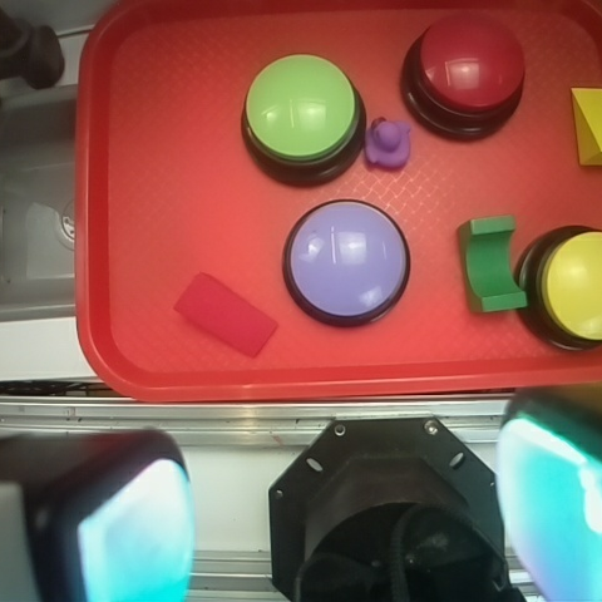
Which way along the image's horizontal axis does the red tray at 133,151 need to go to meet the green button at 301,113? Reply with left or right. right
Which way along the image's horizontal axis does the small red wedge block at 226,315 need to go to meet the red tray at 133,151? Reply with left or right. left
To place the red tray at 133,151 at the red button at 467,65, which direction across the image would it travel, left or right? right
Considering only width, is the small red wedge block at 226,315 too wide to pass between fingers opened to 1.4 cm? yes
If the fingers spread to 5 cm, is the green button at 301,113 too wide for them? yes
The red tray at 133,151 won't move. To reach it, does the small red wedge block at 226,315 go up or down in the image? up
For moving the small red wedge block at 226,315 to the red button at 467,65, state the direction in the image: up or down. up
